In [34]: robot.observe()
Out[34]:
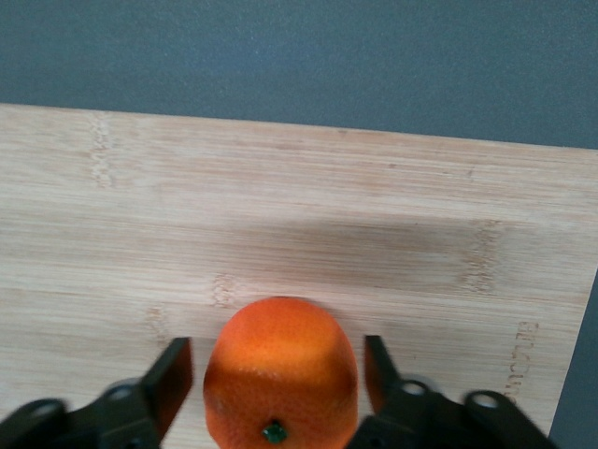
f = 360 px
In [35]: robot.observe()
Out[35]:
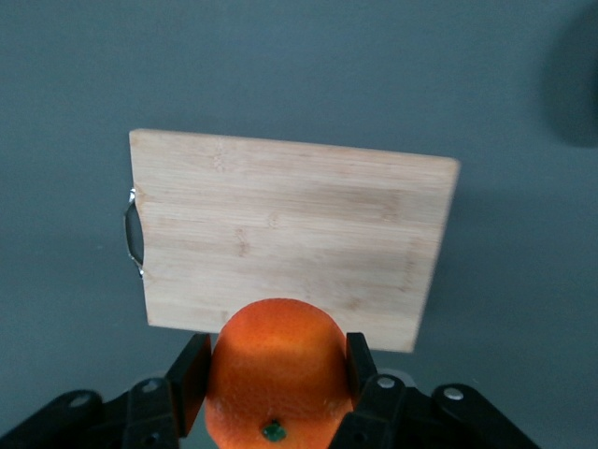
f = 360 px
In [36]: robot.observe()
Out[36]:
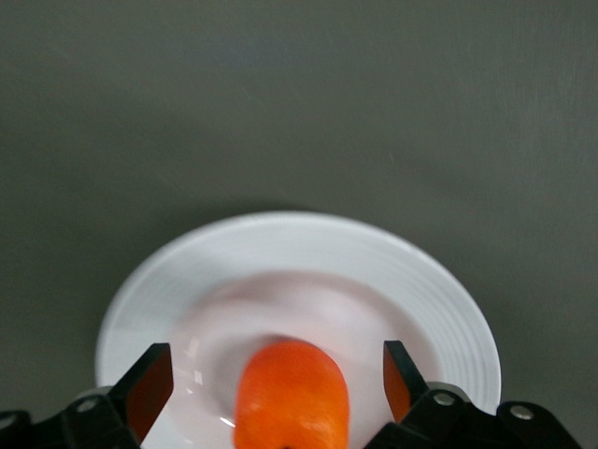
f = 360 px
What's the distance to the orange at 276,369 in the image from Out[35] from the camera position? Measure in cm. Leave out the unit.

14.1

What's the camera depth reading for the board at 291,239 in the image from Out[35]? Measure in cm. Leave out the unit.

39.8

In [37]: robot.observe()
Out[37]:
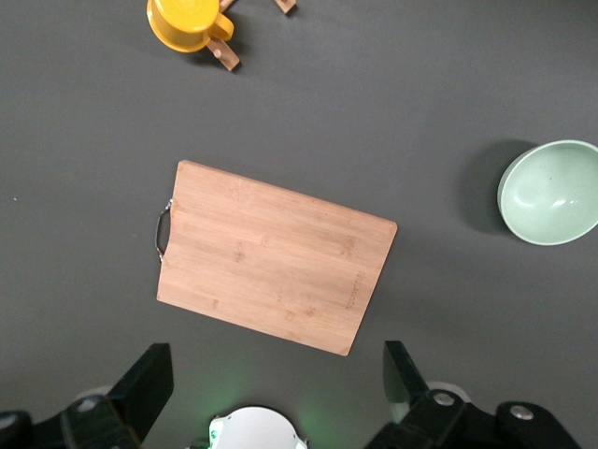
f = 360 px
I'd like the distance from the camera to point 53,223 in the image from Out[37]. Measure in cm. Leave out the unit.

58.2

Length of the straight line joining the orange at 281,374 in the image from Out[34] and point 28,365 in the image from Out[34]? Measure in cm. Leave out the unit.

15.8

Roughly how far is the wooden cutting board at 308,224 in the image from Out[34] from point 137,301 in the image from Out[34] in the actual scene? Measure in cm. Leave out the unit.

9.7

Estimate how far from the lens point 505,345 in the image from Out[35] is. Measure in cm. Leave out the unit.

44.8

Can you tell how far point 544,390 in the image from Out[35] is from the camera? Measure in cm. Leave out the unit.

47.1

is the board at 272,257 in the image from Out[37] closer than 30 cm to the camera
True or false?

false

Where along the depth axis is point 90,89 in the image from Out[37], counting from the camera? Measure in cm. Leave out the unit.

51.4

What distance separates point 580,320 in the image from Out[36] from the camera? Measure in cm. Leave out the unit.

21.4

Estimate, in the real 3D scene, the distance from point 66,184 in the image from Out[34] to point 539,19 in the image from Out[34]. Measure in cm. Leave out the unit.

23.1

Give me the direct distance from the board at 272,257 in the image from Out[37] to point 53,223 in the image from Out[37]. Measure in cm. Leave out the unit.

36.3

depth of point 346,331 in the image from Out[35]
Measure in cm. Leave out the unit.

44.7

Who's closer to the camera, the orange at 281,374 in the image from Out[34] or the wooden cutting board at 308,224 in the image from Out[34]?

orange

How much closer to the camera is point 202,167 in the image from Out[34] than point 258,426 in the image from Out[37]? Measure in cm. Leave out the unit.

46.4

